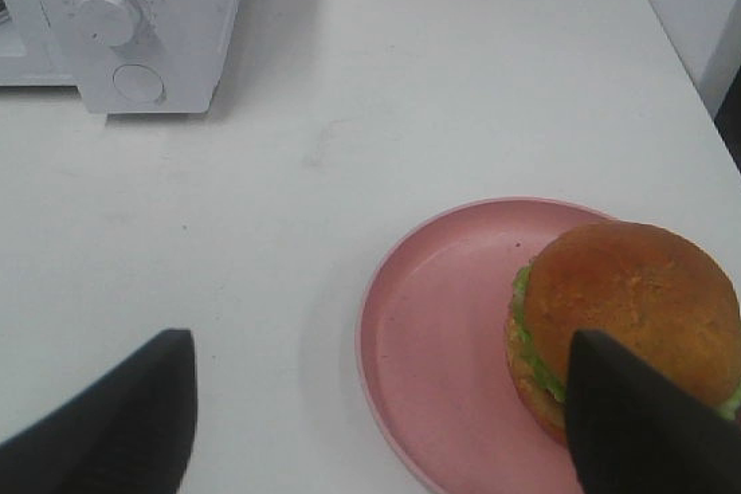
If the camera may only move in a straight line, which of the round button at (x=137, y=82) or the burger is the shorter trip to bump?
the burger
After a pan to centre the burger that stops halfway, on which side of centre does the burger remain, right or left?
right
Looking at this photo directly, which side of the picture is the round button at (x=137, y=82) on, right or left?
left
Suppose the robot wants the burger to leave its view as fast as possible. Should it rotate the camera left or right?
left
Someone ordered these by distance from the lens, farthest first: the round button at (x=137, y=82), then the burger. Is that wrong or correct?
correct
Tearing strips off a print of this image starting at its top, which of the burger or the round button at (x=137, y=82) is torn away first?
the round button
